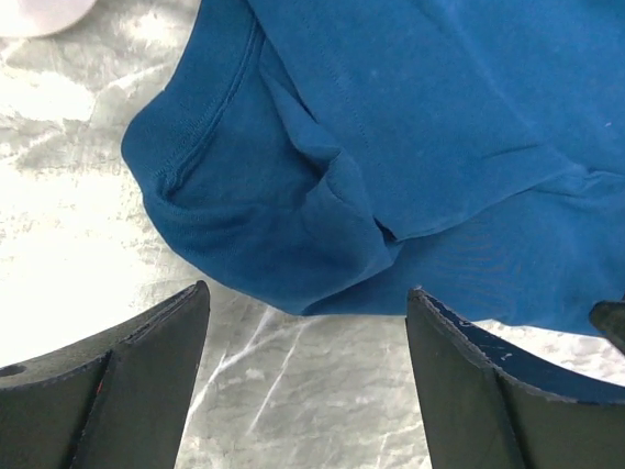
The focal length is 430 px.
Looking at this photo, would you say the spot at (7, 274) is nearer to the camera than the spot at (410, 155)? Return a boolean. true
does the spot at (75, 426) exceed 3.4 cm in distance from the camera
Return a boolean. true
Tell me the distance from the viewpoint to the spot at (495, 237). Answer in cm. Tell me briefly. Depth: 22.9 cm.
